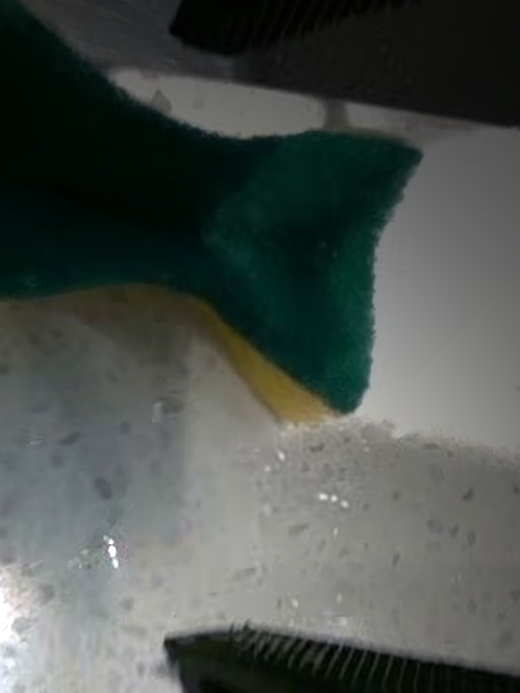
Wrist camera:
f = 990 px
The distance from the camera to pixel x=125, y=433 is eighteen centimetres.
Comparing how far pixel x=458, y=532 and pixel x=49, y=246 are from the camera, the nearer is pixel x=49, y=246.
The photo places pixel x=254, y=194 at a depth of eighteen centimetres.
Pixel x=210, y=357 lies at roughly nineteen centimetres from the camera.
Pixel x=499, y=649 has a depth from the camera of twenty-one centimetres.
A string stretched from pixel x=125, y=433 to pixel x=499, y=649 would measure ten centimetres.
